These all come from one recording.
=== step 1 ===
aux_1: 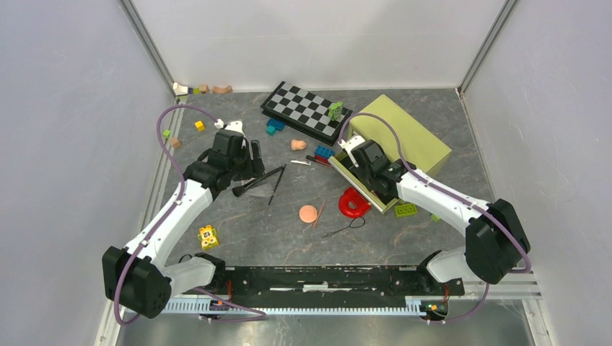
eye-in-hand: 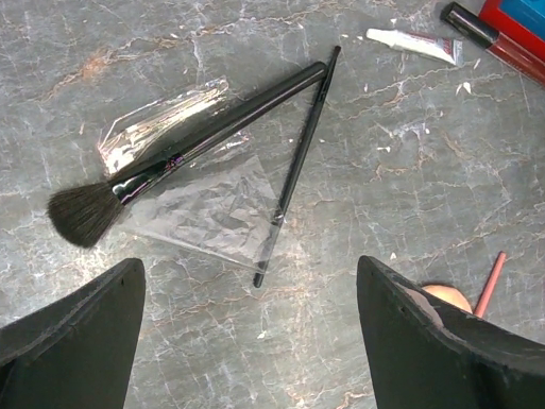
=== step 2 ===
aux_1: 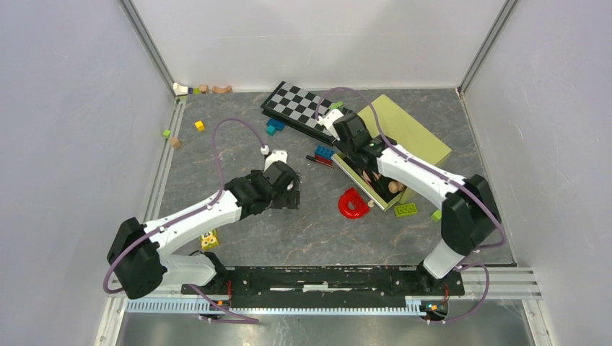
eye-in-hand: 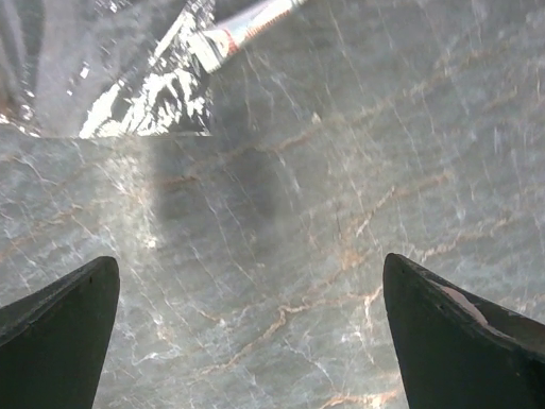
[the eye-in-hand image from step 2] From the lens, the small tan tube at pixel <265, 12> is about 21.3 cm away.
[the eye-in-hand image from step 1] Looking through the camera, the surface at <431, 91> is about 31.8 cm away.
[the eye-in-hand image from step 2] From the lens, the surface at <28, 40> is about 21.1 cm away.
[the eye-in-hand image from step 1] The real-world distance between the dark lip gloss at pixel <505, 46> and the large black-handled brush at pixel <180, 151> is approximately 22.8 cm.
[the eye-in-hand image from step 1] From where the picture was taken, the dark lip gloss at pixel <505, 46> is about 31.4 cm away.
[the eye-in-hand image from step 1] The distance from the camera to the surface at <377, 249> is 32.2 cm.
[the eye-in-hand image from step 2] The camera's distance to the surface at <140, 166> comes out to 23.0 cm.
